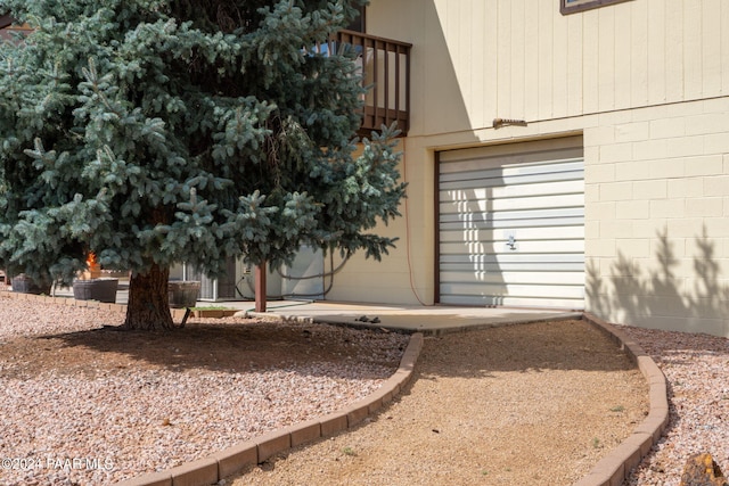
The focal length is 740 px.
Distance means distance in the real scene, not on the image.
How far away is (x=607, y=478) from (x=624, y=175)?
6.01 metres

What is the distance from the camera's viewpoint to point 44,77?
19.2ft

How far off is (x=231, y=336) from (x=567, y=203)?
16.1ft

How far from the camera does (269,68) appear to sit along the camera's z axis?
20.4 feet

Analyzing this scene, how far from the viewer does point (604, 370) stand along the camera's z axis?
6215mm

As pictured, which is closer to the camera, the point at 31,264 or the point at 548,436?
the point at 548,436

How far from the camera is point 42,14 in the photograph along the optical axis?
241 inches

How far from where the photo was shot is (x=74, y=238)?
228 inches

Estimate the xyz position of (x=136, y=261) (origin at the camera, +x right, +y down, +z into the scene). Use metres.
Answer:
(-1.73, 0.14, 5.61)

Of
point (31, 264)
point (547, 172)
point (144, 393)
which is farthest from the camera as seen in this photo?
point (547, 172)

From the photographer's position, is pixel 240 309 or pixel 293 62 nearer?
pixel 293 62

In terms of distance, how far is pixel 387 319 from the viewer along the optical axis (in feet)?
28.7

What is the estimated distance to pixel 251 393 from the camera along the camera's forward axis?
16.5ft

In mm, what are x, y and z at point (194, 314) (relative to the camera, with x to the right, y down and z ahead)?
(-2108, 888, 9148)

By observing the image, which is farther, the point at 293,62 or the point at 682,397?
the point at 293,62

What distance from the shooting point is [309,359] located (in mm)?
6312

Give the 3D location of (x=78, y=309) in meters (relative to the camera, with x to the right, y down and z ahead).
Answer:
(-3.98, 0.92, 10.28)

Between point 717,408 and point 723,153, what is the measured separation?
4134mm

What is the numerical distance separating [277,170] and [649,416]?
11.5 feet

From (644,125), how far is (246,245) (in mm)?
5159

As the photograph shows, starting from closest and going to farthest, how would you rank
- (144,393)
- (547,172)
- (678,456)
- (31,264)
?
(678,456)
(144,393)
(31,264)
(547,172)

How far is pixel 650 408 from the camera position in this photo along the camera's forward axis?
4840mm

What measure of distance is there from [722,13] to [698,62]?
0.55m
